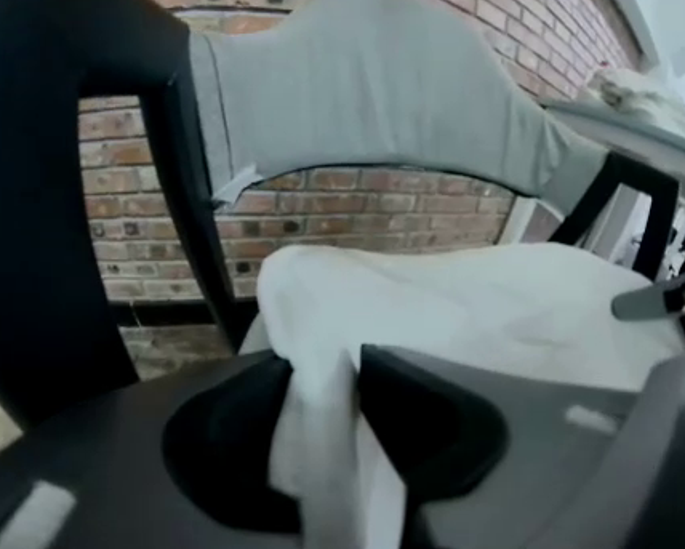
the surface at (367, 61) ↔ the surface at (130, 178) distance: 50.2 cm
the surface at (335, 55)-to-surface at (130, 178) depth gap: 16.6 cm
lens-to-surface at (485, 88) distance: 26.8 cm
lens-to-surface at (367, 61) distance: 22.6 cm
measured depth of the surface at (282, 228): 55.6 cm
